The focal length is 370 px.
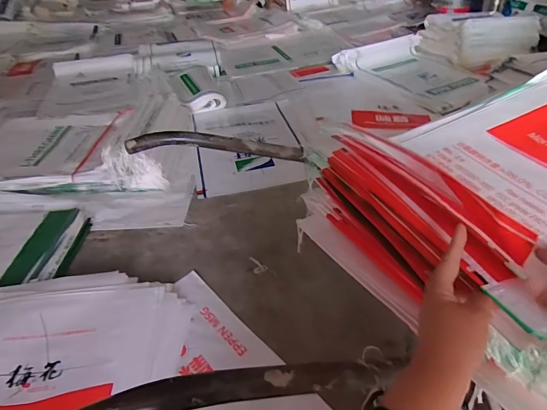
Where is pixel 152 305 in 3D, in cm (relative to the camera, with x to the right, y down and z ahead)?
(-32.5, 26.9, 100.3)

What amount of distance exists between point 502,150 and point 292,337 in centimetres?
64.8

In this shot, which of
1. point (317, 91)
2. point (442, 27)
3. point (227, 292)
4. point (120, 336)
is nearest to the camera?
point (120, 336)

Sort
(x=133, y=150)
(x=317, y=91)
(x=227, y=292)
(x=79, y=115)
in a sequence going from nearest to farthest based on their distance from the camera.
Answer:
(x=133, y=150) → (x=227, y=292) → (x=79, y=115) → (x=317, y=91)

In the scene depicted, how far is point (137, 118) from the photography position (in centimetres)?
154.9

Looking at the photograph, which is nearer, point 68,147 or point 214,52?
point 68,147

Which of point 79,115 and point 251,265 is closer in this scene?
point 251,265

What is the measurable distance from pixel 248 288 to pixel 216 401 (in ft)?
2.231

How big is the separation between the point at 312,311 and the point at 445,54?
2.087 m

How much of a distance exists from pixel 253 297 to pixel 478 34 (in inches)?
82.90

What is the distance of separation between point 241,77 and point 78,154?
4.060 feet

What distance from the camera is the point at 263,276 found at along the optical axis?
1.089 metres

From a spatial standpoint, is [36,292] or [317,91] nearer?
[36,292]

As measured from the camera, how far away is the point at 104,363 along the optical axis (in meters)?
0.864

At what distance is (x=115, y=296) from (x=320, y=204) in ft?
2.089

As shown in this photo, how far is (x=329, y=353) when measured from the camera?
35.97 inches

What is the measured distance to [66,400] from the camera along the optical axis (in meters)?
0.781

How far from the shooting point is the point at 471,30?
216.7 centimetres

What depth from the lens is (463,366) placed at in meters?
0.353

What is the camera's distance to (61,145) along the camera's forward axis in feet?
5.307

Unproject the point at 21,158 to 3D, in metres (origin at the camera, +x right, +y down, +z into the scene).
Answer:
(-1.054, -0.194, 1.563)

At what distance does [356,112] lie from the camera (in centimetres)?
184.8

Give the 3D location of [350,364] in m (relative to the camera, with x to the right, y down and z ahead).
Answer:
(0.089, 0.183, 0.430)
